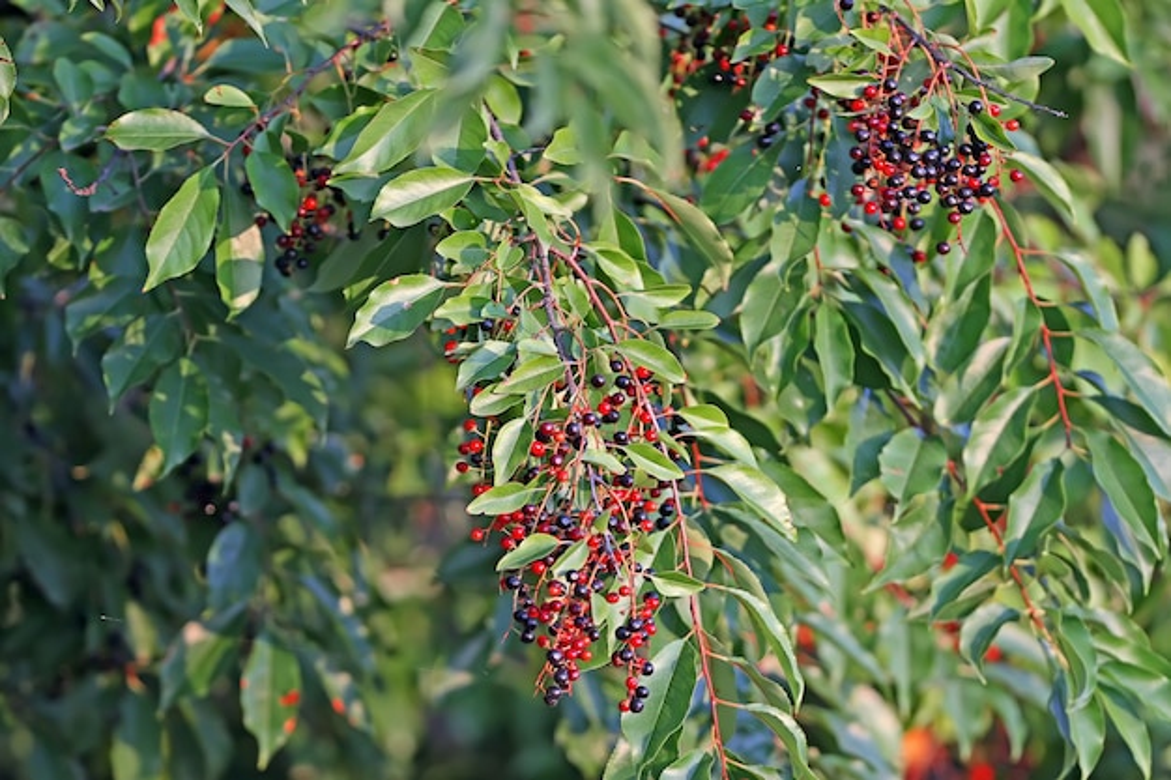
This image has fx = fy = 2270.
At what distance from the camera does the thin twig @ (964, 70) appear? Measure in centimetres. 140.5 centimetres
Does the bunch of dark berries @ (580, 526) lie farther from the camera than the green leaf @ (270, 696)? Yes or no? no
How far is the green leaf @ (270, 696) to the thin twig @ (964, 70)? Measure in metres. 0.746 metres
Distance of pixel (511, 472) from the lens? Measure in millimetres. 1267 millimetres
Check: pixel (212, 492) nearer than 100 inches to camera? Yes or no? yes
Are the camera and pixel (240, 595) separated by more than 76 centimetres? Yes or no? yes
